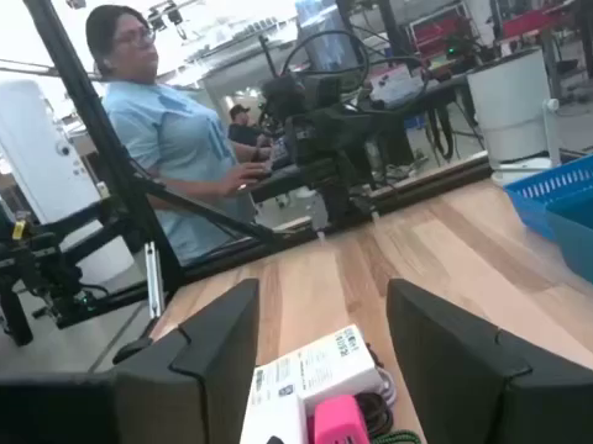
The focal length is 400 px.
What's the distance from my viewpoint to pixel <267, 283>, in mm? 656 mm.
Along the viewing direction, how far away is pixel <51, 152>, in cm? 341.5 cm.
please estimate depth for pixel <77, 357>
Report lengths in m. 0.670 m.
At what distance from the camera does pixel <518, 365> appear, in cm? 6.2 cm.
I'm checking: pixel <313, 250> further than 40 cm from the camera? Yes.
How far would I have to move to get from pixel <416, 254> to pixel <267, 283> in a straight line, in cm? 24.2 cm.
